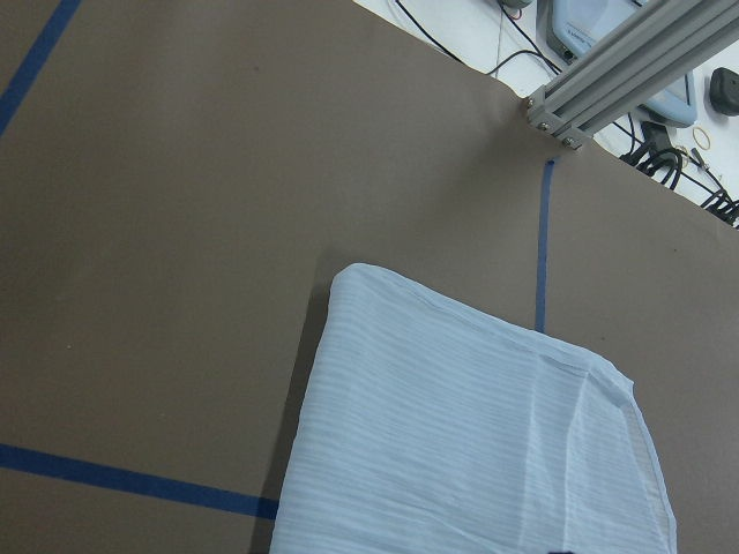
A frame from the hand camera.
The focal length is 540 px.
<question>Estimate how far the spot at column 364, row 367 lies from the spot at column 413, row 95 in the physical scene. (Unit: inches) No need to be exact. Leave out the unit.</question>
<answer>10</answer>
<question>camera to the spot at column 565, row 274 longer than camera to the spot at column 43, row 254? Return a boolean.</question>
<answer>True</answer>
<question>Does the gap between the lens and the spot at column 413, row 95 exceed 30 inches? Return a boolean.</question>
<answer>False</answer>
